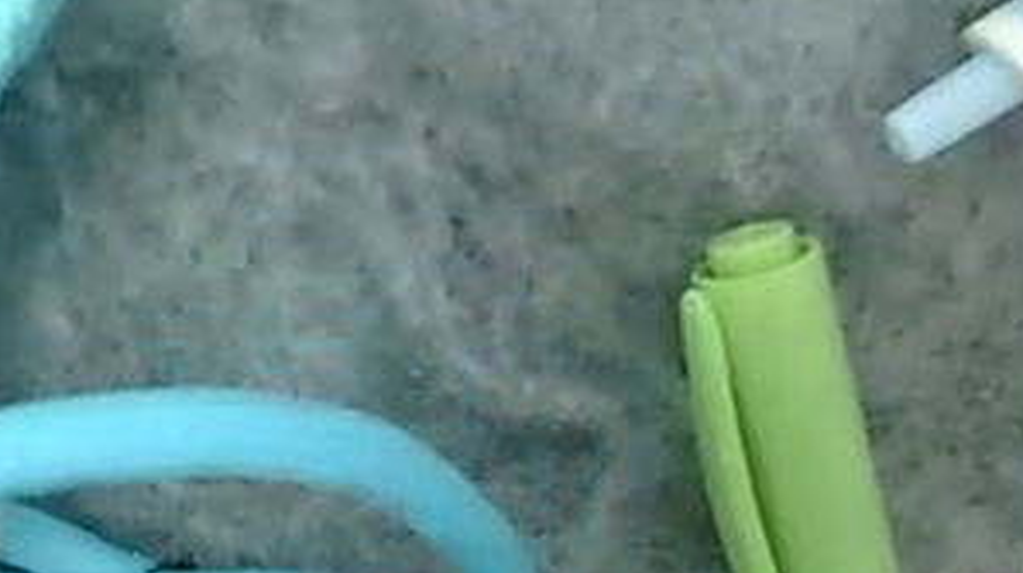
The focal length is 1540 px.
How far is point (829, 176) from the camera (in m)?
0.14
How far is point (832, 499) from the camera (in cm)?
13.8
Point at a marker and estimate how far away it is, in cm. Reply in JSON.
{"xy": [784, 475], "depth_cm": 13.8}
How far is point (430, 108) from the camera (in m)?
0.14
